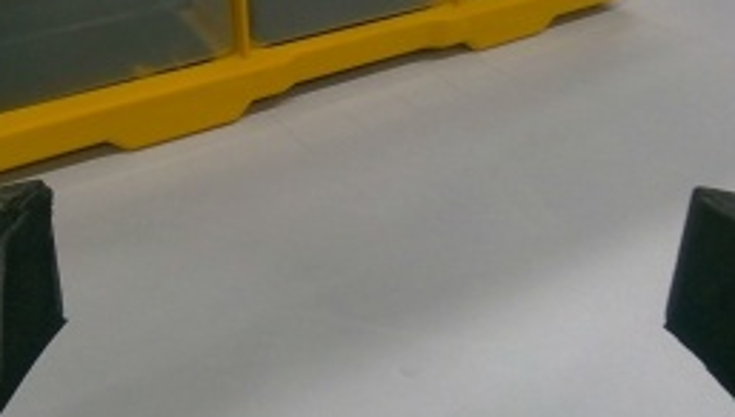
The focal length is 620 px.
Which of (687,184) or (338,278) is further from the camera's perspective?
(687,184)

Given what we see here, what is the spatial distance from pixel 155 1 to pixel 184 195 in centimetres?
7.7

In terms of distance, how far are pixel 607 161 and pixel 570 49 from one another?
106mm

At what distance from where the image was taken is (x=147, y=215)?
0.221 m

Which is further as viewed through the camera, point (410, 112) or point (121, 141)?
point (410, 112)

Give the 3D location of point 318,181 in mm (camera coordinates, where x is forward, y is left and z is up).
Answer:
(245, 20, 11)

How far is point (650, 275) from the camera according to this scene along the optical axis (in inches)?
8.52

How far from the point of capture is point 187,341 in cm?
18.0

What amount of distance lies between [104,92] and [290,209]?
0.294ft

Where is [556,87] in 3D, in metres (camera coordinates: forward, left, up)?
(0.315, -0.092, 0.060)

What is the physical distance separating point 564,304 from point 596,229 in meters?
0.042

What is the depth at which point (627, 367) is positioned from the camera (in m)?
0.187

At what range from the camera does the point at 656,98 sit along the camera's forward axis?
312 millimetres

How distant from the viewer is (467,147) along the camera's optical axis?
269mm

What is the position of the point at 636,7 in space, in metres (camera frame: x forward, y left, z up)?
(0.402, -0.167, 0.127)

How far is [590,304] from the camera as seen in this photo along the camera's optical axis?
205 mm

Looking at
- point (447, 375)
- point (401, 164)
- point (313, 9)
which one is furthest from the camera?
point (313, 9)

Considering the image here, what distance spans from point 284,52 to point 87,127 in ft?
0.301

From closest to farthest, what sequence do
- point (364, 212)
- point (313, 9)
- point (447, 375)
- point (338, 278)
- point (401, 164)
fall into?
point (447, 375) < point (338, 278) < point (364, 212) < point (401, 164) < point (313, 9)

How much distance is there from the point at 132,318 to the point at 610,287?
152 millimetres

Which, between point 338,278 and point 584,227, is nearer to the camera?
point 338,278

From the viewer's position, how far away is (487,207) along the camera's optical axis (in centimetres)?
23.9

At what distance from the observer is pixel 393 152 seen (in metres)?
0.263
